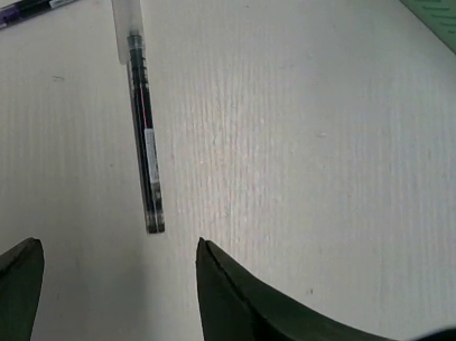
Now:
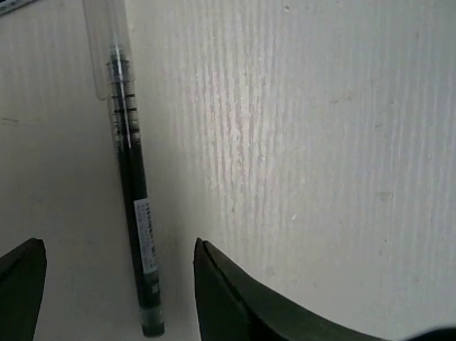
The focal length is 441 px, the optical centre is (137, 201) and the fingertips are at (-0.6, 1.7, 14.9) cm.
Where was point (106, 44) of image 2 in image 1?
[127, 26]
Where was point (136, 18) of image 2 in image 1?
[146, 14]
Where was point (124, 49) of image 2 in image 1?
[139, 30]
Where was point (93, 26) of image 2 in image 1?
[118, 15]
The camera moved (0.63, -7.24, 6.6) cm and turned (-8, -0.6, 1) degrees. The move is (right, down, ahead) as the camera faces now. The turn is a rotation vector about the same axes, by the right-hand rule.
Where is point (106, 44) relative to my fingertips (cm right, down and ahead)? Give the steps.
Match in image 1: (127, 26)
Lens distortion: small
Corrected for the turn = (127, 26) rotated by (8, 0.6, -1) degrees = (127, -50)
Parallax in y = -50 - 44 = -94 px
Pixels from centre = -50 - 201 = -251 px
Depth = (focal length * move down - pixels from centre * move ahead) / parallax = (441 * (-7.24) - (-251) * 6.6) / (-94) = (-3192.84 - (-1656.6)) / (-94) = -1536.24 / (-94) = 16.3 cm
Right of the camera = (x - centre x) * depth / focal length = (106 - 137) * 16.3 / 441 = -1.1 cm
Down from the camera = (y - centre y) * depth / focal length = (44 - 201) * 16.3 / 441 = -5.8 cm
Offset = (right, down, depth) - fingertips = (-1.1, -5.8, 16.3) - (-0.6, 1.7, 14.9) = (-0.5, -7.5, 1.4) cm
Would the fingertips close on that exact spot? no
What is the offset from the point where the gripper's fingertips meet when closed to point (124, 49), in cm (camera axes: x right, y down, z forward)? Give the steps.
Match in image 1: (139, 30)
Lens distortion: small
Corrected for the turn = (139, 30) rotated by (8, 0.6, -1) degrees = (140, -45)
Parallax in y = -45 - 49 = -94 px
Pixels from centre = -45 - 201 = -246 px
Depth = (focal length * move down - pixels from centre * move ahead) / parallax = (441 * (-7.24) - (-246) * 6.6) / (-94) = (-3192.84 - (-1623.6)) / (-94) = -1569.24 / (-94) = 16.7 cm
Right of the camera = (x - centre x) * depth / focal length = (124 - 137) * 16.7 / 441 = -0.5 cm
Down from the camera = (y - centre y) * depth / focal length = (49 - 201) * 16.7 / 441 = -5.8 cm
Offset = (right, down, depth) - fingertips = (-0.5, -5.8, 16.7) - (-0.6, 1.7, 14.9) = (0.1, -7.5, 1.8) cm
Would the fingertips close on that exact spot? no
